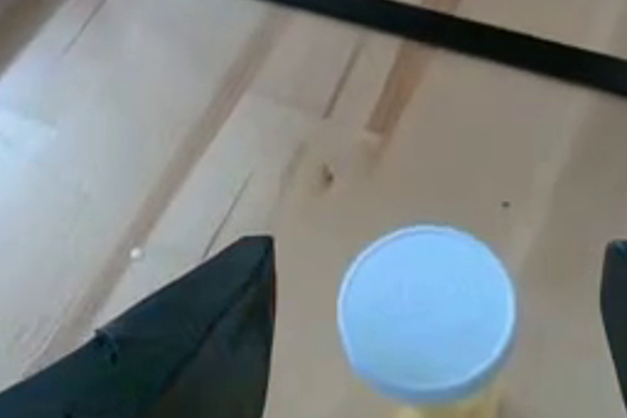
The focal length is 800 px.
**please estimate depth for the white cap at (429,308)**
About 11.5 centimetres.

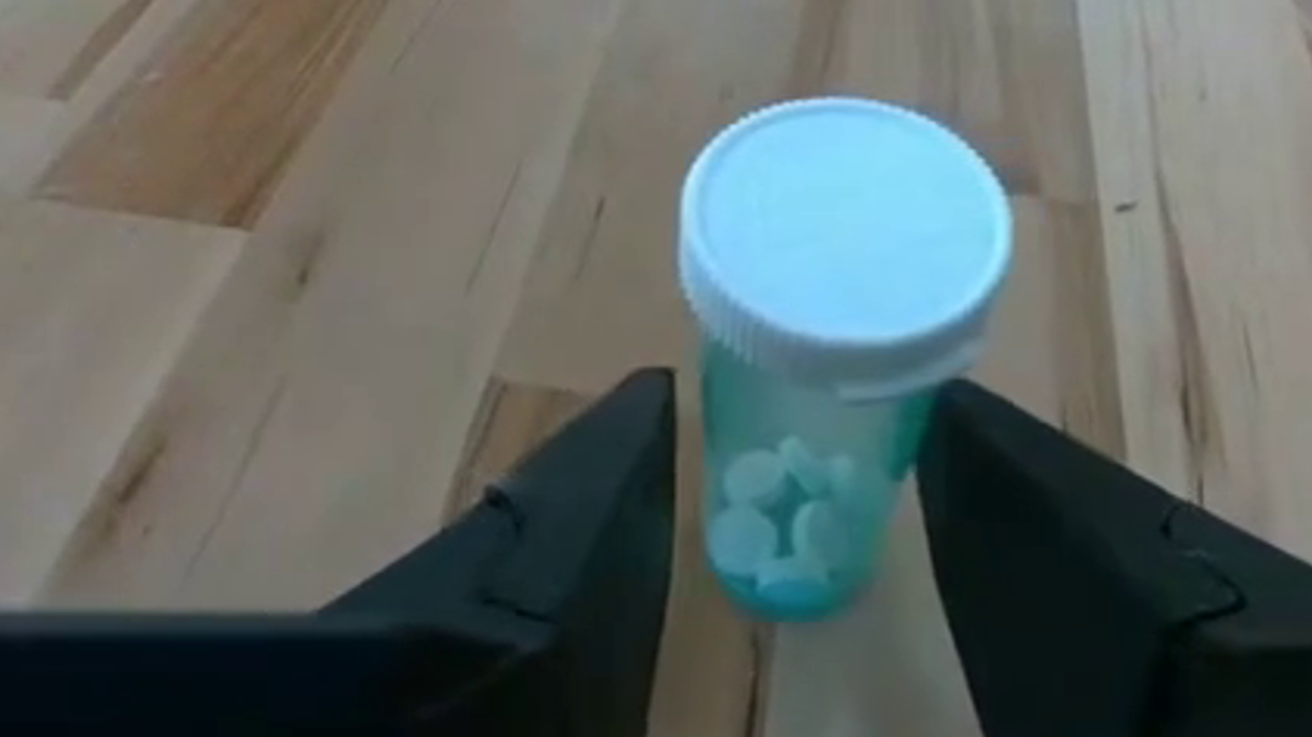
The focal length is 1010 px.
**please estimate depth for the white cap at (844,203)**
About 8.2 centimetres.

